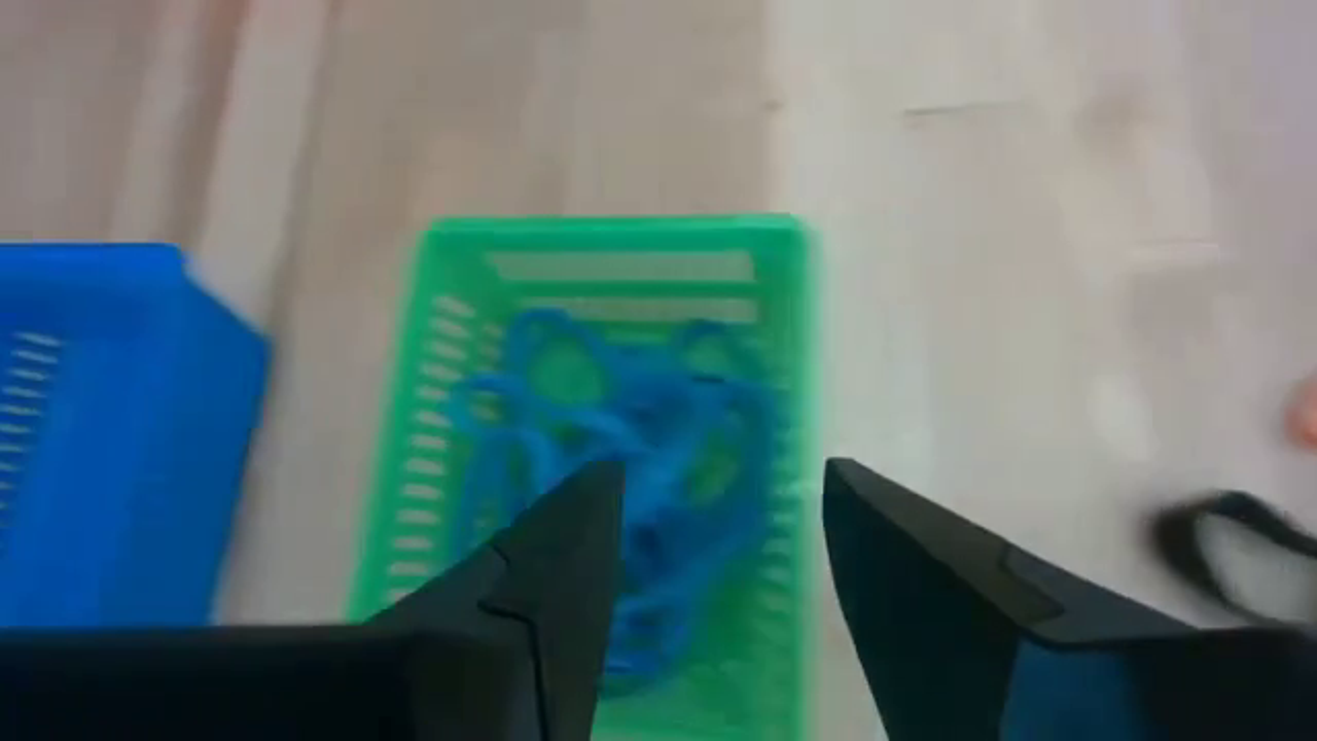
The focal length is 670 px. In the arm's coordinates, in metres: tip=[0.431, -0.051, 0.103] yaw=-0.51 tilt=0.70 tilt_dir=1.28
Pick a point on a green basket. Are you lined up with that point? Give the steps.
Green basket: at (643, 274)
Spot straight below the gripper: (750, 529)
Gap right in the image ~ -0.028 m
Gap up in the image ~ 0.073 m
Image right, in the arm's axes = (cos(yaw), sin(yaw)) = (cos(-0.51), sin(-0.51)) = (0.873, -0.488)
Image up, in the arm's axes = (-sin(yaw), cos(yaw)) = (0.488, 0.873)
Move = gap right * image right + gap up * image up = -0.028 * (0.873, -0.488) + 0.073 * (0.488, 0.873) = (0.011, 0.077) m
New position = tip + move = (0.431, -0.051) + (0.011, 0.077) = (0.442, 0.026) m
Distance to move = sqrt(0.011**2 + 0.077**2) = 0.078 m
Lined up (within 0.02 m)? 0.078 >= 0.02, so no
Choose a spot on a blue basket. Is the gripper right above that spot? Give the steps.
Blue basket: at (149, 373)
Spot straight below the gripper: (750, 529)
Gap right in the image ~ -0.171 m
Gap up in the image ~ 0.043 m
Image right, in the arm's axes = (cos(yaw), sin(yaw)) = (cos(-0.51), sin(-0.51)) = (0.873, -0.488)
Image up, in the arm's axes = (-sin(yaw), cos(yaw)) = (0.488, 0.873)
Move = gap right * image right + gap up * image up = -0.171 * (0.873, -0.488) + 0.043 * (0.488, 0.873) = (-0.128, 0.121) m
New position = tip + move = (0.431, -0.051) + (-0.128, 0.121) = (0.303, 0.070) m
Distance to move = sqrt((-0.128)**2 + 0.121**2) = 0.176 m
Lined up (within 0.02 m)? 0.176 >= 0.02, so no
